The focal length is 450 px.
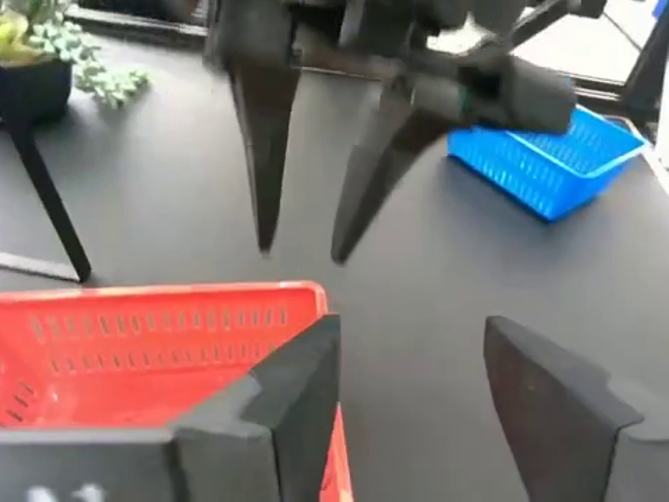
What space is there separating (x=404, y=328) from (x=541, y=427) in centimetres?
20.9

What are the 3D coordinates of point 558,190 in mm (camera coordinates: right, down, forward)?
(178, -48, 344)

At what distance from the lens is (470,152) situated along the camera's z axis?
0.408 metres

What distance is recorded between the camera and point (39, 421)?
231 mm

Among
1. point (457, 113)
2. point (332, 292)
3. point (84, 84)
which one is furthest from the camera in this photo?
point (84, 84)

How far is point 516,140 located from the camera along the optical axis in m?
0.356

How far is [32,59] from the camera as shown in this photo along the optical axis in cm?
38.0

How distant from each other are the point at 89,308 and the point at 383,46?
0.175 m

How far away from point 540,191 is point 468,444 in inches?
8.70

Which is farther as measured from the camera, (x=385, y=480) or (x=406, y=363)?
(x=406, y=363)

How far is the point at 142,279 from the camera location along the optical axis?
29.8 cm

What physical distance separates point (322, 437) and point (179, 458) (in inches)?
2.08

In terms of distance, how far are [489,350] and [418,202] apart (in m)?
0.286

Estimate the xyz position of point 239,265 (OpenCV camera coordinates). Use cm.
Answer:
(-6.4, 1.0, 31.2)

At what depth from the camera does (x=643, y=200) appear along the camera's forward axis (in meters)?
0.405

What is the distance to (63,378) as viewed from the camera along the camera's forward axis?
0.793ft

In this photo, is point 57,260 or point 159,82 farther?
point 159,82

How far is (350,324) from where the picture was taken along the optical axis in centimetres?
28.3

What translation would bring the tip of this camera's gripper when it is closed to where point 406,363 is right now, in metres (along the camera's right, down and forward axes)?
(0.023, 0.047, 0.157)

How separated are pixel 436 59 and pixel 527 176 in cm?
22.7

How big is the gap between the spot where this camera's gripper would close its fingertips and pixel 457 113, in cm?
9.9

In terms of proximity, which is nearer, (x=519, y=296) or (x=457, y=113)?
(x=457, y=113)

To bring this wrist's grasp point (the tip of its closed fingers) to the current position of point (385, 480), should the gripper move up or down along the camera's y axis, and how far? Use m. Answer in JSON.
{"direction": "down", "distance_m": 0.092}

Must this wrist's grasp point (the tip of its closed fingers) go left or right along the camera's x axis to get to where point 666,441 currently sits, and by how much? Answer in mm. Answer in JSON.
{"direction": "right", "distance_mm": 18}

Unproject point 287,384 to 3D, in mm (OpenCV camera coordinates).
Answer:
(-7, 21, 71)

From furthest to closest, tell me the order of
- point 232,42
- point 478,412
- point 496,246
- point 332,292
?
point 496,246, point 332,292, point 478,412, point 232,42

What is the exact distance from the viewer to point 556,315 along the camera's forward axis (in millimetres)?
298
